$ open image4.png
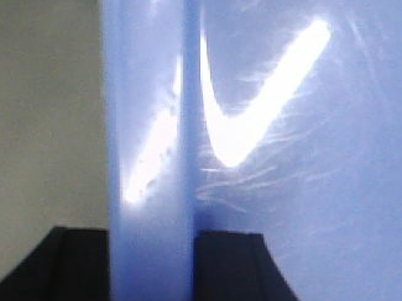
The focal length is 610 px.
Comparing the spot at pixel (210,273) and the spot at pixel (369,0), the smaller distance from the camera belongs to the spot at pixel (210,273).
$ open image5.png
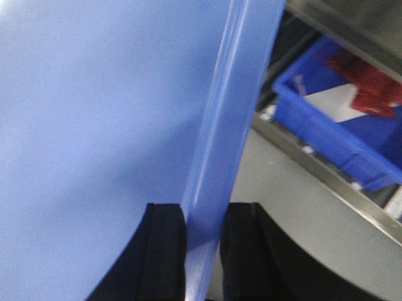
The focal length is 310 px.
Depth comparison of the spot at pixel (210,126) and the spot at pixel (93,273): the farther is the spot at pixel (93,273).
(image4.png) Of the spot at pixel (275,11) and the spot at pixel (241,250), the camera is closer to the spot at pixel (241,250).
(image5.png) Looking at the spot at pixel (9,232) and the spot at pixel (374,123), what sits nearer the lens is the spot at pixel (9,232).
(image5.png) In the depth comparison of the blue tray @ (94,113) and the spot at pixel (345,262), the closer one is the blue tray @ (94,113).
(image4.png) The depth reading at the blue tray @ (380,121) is 0.161m.
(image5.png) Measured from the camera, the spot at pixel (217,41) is 0.205m away.
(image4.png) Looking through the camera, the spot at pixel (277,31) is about 0.150m away.
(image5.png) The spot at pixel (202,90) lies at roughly 0.203m from the camera.
